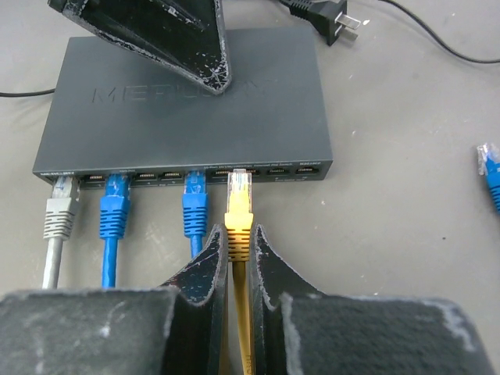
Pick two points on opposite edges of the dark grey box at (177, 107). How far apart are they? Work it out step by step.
Real size ≈ 15.8 cm
Endpoints: (49, 112), (323, 102)
Apparent size = √((323 − 49)² + (112 − 102)²) = 274 px
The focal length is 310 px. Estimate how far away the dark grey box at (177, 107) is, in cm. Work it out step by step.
Depth = focal length × real size / apparent size = 310 × 15.8 / 274 = 17.9 cm
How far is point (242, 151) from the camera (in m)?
0.163
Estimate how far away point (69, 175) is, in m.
0.164
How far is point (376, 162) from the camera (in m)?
0.187
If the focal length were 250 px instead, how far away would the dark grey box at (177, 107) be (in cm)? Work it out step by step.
Depth = focal length × real size / apparent size = 250 × 15.8 / 274 = 14.4 cm
